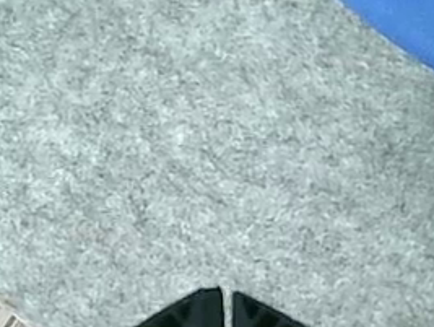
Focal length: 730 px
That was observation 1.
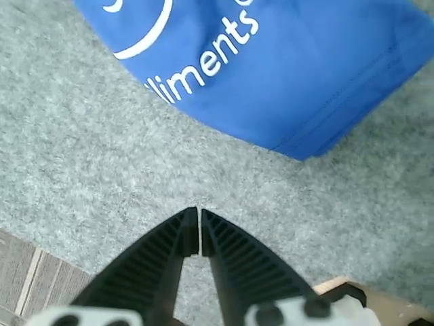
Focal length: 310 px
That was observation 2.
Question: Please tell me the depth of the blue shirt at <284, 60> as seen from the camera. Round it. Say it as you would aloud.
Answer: eighteen centimetres

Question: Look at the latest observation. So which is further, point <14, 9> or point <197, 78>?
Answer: point <14, 9>

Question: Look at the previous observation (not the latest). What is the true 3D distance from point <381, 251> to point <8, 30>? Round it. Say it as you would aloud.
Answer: thirteen centimetres

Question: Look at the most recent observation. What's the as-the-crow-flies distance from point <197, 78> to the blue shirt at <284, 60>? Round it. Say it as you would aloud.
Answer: five centimetres

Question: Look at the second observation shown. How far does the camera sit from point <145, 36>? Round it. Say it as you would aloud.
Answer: seventeen centimetres

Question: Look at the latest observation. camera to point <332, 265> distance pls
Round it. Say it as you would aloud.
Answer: twenty centimetres

